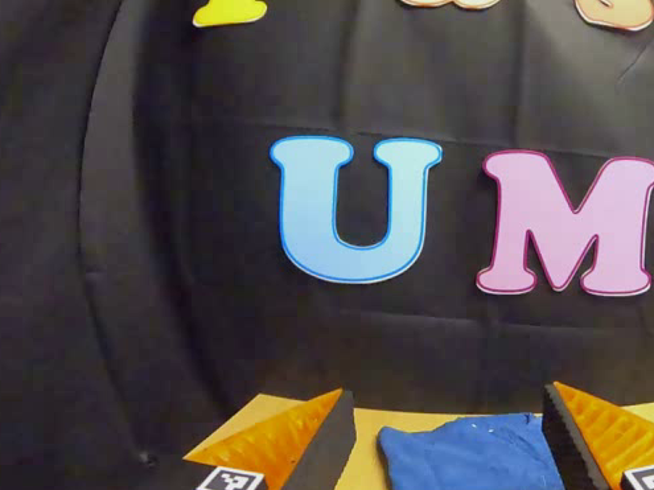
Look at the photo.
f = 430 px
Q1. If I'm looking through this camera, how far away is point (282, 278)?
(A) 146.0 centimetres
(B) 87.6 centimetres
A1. (B) 87.6 centimetres

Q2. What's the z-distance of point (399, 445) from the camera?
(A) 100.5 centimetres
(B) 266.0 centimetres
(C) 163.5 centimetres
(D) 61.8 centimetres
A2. (D) 61.8 centimetres

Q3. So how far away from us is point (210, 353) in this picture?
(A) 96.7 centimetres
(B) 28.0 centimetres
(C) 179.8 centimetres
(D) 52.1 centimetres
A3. (A) 96.7 centimetres

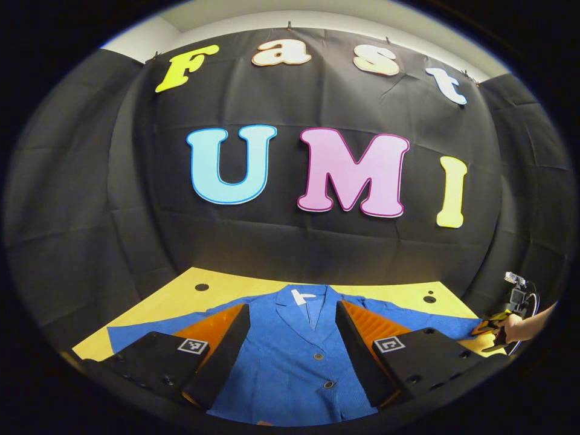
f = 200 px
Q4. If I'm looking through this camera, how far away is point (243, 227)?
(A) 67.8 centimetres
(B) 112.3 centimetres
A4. (A) 67.8 centimetres

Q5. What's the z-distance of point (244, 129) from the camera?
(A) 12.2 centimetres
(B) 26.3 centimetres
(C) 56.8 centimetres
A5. (C) 56.8 centimetres

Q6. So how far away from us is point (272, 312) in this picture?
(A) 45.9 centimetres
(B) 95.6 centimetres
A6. (A) 45.9 centimetres

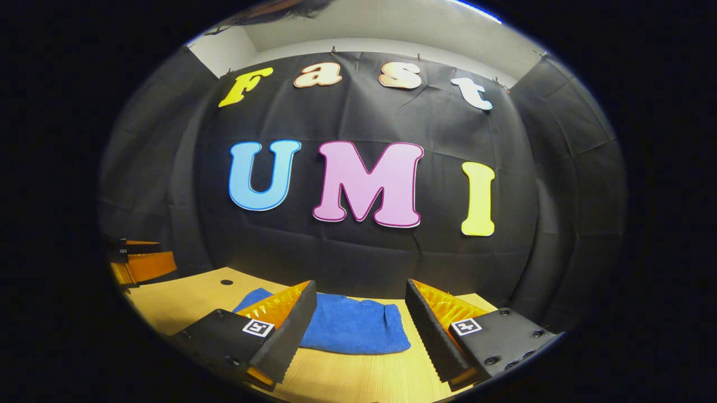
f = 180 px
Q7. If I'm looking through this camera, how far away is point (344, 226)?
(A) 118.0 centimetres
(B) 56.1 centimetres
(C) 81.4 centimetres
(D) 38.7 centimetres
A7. (B) 56.1 centimetres

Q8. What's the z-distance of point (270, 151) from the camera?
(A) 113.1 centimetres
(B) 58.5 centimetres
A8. (B) 58.5 centimetres

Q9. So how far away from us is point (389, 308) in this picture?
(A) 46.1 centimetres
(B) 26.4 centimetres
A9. (A) 46.1 centimetres

